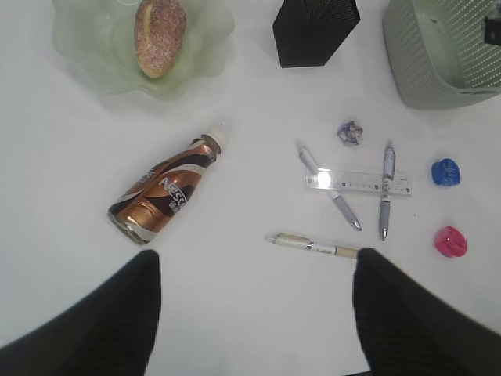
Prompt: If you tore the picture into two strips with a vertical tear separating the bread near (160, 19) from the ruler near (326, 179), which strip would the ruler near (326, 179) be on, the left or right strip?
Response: right

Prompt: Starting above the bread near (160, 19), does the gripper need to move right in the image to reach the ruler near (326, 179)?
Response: yes

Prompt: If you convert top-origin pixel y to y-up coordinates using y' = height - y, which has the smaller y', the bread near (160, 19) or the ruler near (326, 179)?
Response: the ruler

